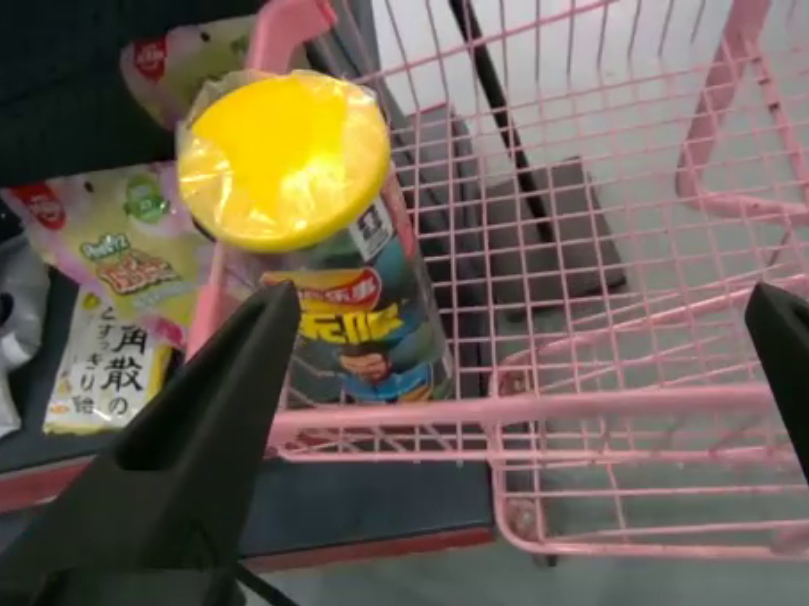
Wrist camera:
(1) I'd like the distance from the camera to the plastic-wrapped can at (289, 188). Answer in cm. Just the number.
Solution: 18.7
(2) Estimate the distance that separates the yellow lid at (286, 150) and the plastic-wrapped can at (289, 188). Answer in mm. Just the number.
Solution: 15
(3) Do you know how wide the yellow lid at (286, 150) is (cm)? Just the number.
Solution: 7.0
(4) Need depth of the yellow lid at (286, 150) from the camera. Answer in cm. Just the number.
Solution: 19.2
